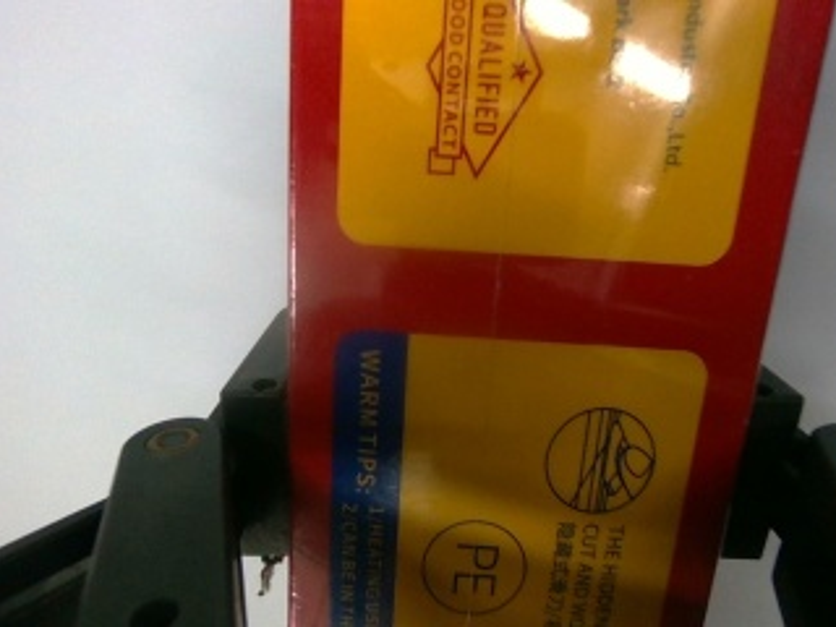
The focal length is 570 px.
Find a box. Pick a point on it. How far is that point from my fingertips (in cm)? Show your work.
Where the fingertips would meet: at (469, 346), depth: about 11.2 cm
Box: at (523, 314), depth: about 6.3 cm
Ahead = object depth - fingertip depth = 6.3 - 11.2 = -4.9 cm
Right of the fingertips: about 0.2 cm
Down from the fingertips: about -0.6 cm
Total distance = sqrt(ahead^2 + right^2 + down^2) = sqrt((-4.9)^2 + 0.2^2 + (-0.6)^2) = 4.9 cm
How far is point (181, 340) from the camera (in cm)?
14.5
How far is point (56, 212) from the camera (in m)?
0.145
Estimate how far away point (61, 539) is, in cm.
6.3
